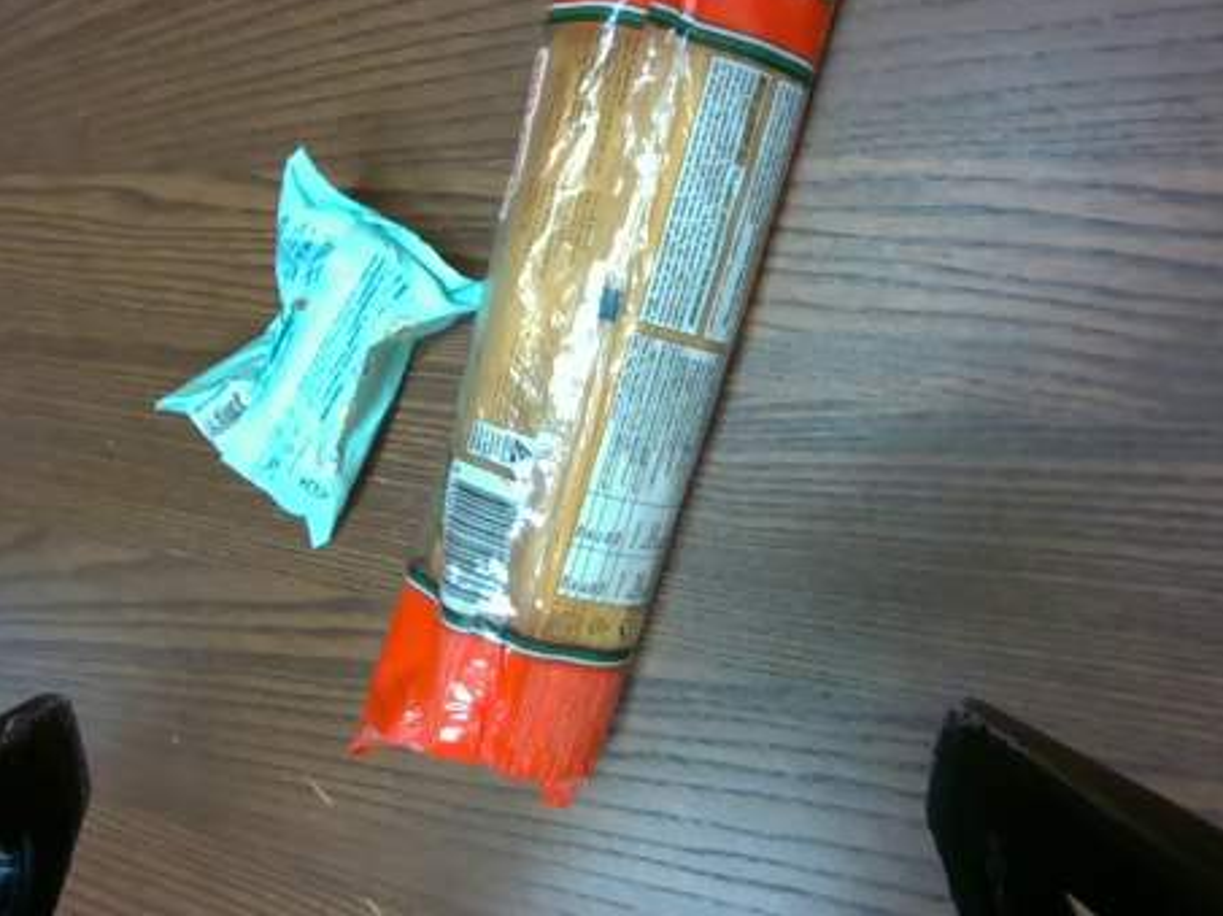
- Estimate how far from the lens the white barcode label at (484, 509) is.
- ~26.2 centimetres
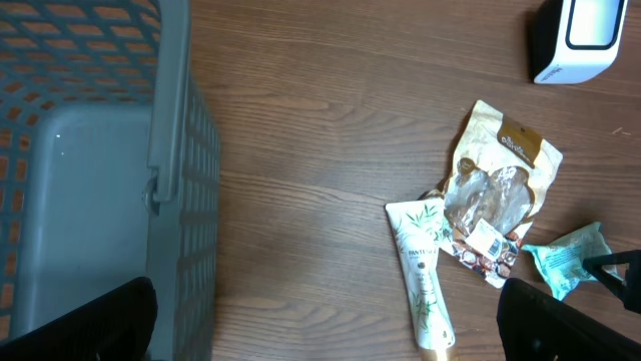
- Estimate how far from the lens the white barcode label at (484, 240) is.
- ~43.5 centimetres
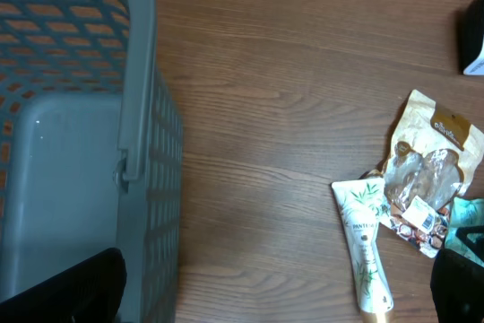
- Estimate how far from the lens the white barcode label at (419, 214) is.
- ~44.1 centimetres
